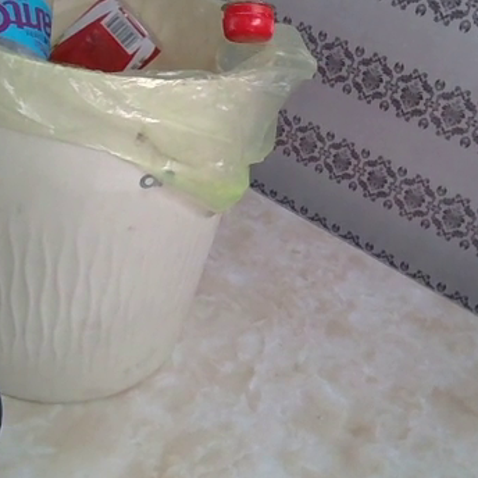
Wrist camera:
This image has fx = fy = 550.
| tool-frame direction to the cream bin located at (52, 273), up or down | down |
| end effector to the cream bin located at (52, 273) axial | 230 mm |
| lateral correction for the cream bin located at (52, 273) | left |
